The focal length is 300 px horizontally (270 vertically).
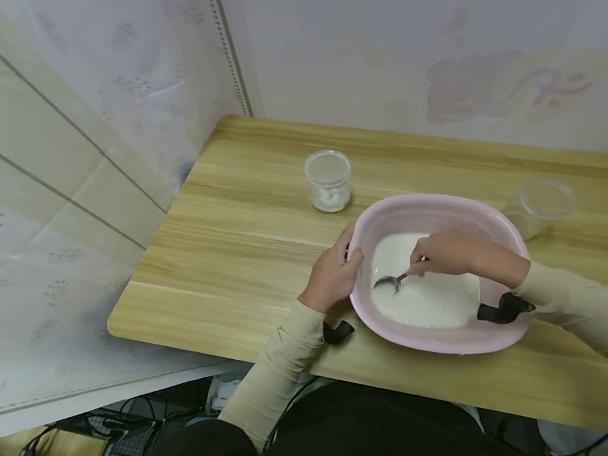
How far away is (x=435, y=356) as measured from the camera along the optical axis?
0.457 metres

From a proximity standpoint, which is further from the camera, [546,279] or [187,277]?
[187,277]

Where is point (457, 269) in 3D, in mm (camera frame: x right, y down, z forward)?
(209, 63, 384)

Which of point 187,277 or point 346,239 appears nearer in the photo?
point 346,239

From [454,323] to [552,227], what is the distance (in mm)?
318

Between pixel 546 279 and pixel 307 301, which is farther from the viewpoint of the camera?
pixel 307 301

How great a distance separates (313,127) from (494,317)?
1.914 feet

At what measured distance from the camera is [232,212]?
25.30 inches

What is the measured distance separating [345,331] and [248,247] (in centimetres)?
25.7

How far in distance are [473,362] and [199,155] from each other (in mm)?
728

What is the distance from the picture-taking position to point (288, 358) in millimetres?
401

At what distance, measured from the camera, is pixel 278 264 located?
0.572 m

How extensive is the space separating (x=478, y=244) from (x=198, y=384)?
1042 millimetres

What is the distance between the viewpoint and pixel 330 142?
2.266 ft

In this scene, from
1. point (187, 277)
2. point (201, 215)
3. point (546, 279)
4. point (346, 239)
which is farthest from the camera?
point (201, 215)

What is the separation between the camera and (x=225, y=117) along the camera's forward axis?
794mm

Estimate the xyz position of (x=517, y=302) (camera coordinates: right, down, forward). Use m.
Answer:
(0.277, 0.108, 0.359)

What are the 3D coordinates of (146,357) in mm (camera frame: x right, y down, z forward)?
(-311, 285, 623)

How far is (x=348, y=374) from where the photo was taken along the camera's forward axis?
1.544 feet

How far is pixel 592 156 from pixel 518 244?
36.1 centimetres

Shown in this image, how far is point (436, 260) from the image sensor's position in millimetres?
408

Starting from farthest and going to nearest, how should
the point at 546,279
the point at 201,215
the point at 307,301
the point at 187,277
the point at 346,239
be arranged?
1. the point at 201,215
2. the point at 187,277
3. the point at 346,239
4. the point at 307,301
5. the point at 546,279

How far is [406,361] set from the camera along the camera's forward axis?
0.461 metres
